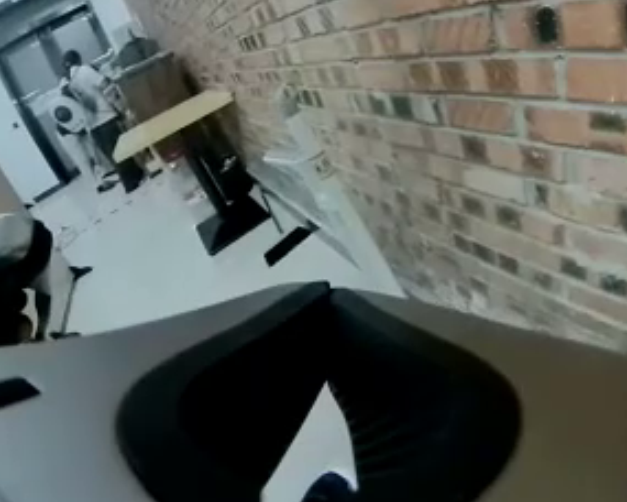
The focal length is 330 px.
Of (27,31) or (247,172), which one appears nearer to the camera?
(247,172)

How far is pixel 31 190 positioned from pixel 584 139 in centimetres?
660.9

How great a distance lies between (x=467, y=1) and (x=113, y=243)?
2.768 meters

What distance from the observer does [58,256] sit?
6.916 ft

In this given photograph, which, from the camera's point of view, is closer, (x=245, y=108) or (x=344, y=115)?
(x=344, y=115)

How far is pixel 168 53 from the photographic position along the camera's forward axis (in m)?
1.774

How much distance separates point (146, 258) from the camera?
81.44 inches

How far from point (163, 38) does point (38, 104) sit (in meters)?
3.943

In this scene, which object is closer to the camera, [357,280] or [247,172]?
[357,280]

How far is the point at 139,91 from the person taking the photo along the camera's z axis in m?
1.797

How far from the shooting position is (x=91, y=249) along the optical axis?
2484mm

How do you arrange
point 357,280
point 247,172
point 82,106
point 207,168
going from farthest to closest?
point 82,106, point 247,172, point 207,168, point 357,280

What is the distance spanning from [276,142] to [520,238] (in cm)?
98.8

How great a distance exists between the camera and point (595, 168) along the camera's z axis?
0.996ft

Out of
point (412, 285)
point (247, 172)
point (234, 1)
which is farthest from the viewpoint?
point (247, 172)

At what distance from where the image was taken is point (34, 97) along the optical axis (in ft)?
13.720

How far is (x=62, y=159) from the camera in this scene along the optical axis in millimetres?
4751

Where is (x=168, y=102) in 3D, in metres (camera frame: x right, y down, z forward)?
(-0.964, -0.898, 1.899)

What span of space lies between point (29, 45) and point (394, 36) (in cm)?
647.9

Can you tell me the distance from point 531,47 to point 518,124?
107mm

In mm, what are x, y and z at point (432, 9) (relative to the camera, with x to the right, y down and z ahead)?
(152, -288, 318)

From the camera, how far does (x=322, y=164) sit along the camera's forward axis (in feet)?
1.165

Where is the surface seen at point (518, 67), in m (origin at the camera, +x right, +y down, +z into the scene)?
(0.234, -0.189, 0.292)
